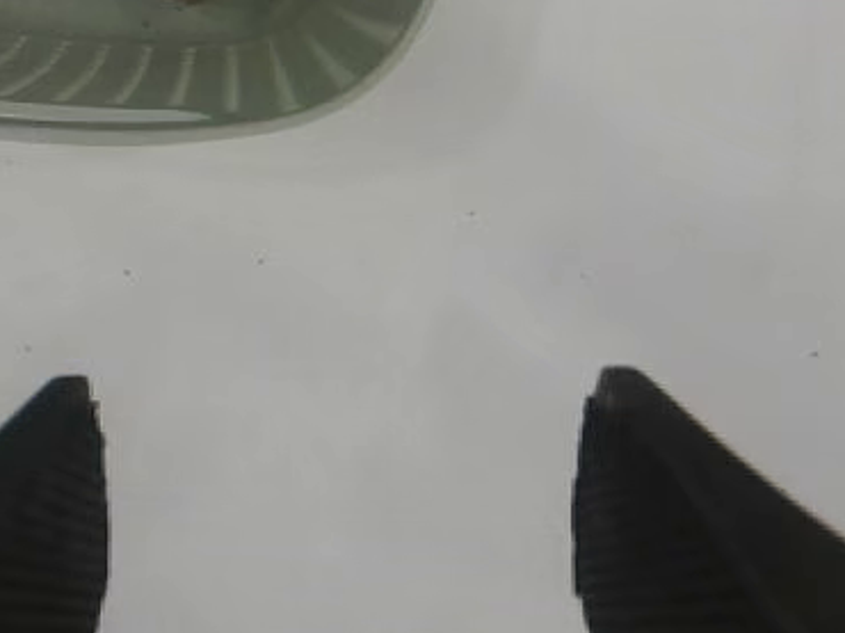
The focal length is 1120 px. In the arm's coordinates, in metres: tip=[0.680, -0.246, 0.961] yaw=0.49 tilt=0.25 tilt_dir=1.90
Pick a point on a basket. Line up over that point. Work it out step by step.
Basket: at (400, 7)
Spot straight below the gripper: (298, 152)
Offset right in the picture ≈ 0.017 m
Offset up in the picture ≈ 0.040 m
Picture right, in the arm's axes = (cos(yaw), sin(yaw)) = (cos(0.49), sin(0.49)) = (0.882, 0.471)
Picture up, in the arm's axes = (-sin(yaw), cos(yaw)) = (-0.471, 0.882)
Move = offset right × picture right + offset up × picture up = 0.017 × (0.882, 0.471) + 0.040 × (-0.471, 0.882) = (-0.004, 0.043) m
Goal = tip + move = (0.680, -0.246) + (-0.004, 0.043) = (0.676, -0.203) m
Length of the move = √((-0.004)² + 0.043²) = 0.043 m
Already lined up (within 0.02 m)? 0.043 ≥ 0.02, so no
